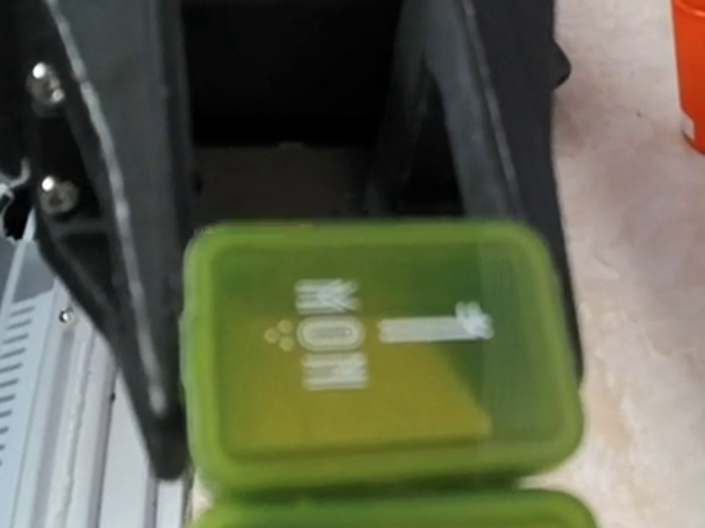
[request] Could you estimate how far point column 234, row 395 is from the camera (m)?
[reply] ~0.082 m.
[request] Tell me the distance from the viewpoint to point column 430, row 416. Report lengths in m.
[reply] ~0.082 m.
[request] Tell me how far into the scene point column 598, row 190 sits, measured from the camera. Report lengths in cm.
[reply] ~44.5 cm.
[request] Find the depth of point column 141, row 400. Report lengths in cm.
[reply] ~9.4 cm.
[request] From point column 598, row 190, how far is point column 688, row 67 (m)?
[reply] ~0.077 m.
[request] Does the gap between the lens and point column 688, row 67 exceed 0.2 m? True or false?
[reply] True.
